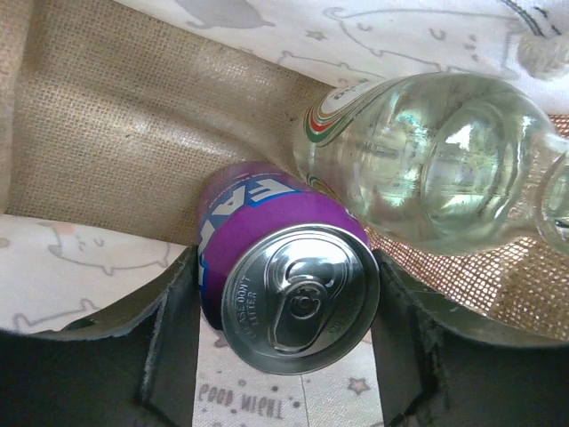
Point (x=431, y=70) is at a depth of 13.5 centimeters.
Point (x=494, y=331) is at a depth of 6.4 centimeters.
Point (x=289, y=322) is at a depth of 11.4 centimeters.
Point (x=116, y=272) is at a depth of 16.8 centimeters.
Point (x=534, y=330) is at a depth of 10.6 centimeters.
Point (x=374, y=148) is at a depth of 11.9 centimeters.
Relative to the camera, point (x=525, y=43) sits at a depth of 9.1 centimeters.
